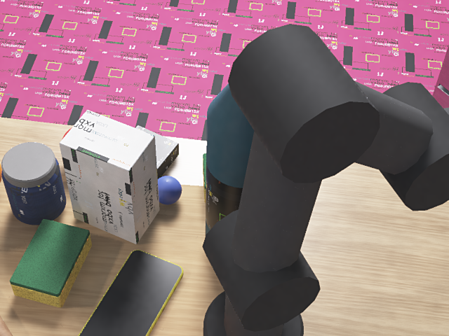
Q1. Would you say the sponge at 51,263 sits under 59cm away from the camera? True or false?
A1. false

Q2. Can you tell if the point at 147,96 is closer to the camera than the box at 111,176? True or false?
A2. false

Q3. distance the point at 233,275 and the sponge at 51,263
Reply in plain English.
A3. roughly 29cm

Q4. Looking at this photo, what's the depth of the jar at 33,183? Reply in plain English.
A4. The depth is 100cm.

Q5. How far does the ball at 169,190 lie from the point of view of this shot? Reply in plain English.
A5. Approximately 107cm.

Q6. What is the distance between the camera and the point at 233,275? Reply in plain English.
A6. It's 81cm away.

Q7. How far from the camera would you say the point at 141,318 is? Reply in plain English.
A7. Somewhere near 97cm.

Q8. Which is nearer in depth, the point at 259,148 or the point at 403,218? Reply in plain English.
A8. The point at 259,148 is nearer.

